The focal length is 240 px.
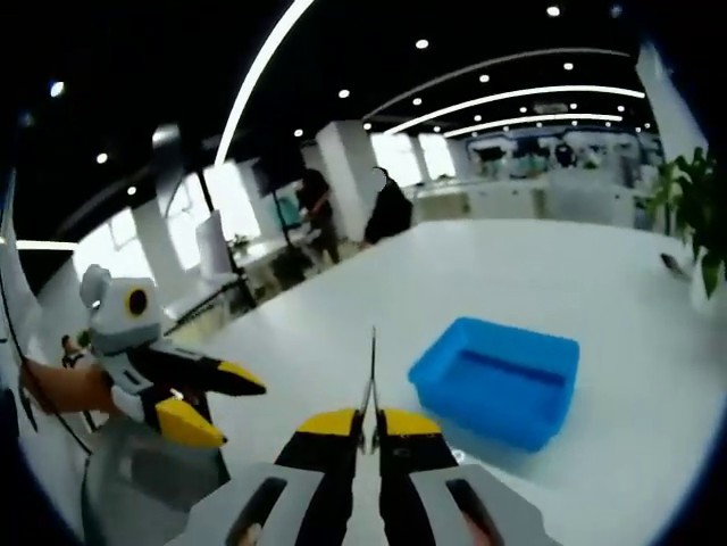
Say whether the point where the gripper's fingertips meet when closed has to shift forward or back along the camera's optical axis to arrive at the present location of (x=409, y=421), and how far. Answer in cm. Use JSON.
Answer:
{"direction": "back", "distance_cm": 4.0}

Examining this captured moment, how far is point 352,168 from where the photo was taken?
381.3cm

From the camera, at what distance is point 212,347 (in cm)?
55.6

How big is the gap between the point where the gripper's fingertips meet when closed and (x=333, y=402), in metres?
0.202

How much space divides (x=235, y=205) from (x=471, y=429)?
15.641 feet

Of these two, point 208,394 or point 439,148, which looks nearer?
point 208,394

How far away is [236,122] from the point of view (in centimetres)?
221.8

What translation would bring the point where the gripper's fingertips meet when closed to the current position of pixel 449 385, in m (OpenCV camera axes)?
(0.098, 0.055, 0.144)

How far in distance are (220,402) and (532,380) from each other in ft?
1.578

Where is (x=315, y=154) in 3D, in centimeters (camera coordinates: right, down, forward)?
(-107.5, -284.7, 438.6)

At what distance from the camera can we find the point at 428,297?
48.9 centimetres

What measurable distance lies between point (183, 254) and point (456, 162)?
6.382 metres

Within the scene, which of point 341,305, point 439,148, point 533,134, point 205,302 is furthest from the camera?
point 439,148

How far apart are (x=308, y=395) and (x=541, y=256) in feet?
2.005

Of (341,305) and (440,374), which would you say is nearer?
(440,374)

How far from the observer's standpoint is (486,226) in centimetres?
84.6

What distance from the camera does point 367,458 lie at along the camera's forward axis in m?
0.208

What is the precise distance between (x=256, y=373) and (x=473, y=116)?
652.2 cm

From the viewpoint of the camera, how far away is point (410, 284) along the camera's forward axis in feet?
1.873

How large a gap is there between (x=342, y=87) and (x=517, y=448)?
4.005 m

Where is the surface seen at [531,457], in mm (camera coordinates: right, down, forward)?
(156, 158, 146)

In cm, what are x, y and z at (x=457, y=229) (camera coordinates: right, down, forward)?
(37.3, -25.2, 92.3)

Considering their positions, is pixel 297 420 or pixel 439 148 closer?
pixel 297 420

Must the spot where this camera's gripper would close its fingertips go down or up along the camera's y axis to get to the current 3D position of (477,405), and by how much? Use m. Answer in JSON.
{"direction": "down", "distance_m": 0.043}

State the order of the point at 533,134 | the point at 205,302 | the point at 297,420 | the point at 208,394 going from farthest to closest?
the point at 533,134
the point at 205,302
the point at 208,394
the point at 297,420

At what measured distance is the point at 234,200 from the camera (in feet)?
12.481

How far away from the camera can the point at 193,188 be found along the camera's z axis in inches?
126.91
